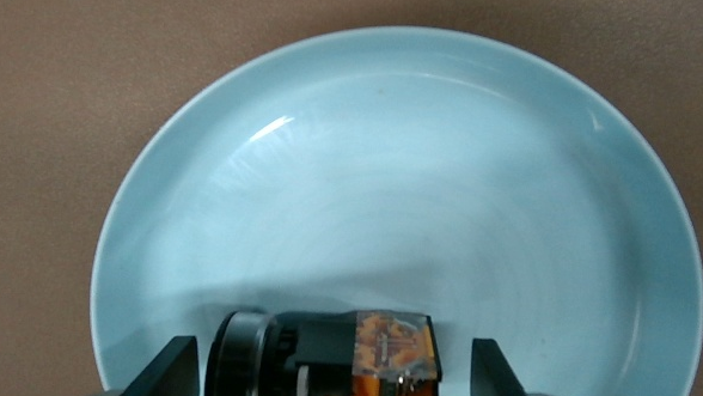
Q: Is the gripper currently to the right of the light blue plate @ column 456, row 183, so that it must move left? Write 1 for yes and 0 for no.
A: 0
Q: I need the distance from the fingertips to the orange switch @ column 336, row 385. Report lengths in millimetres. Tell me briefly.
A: roughly 38mm
